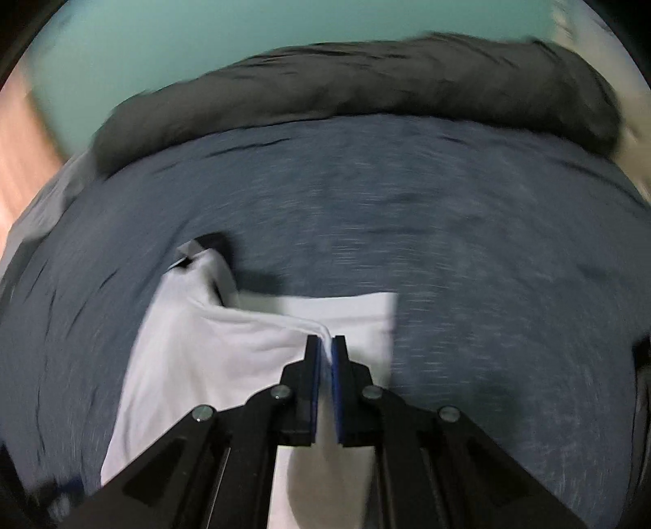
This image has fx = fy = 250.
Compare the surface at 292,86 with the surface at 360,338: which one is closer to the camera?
The surface at 360,338.
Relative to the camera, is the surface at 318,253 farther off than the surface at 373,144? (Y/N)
N.
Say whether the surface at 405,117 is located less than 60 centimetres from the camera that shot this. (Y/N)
Y.
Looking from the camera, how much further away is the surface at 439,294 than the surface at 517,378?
6.0 centimetres.
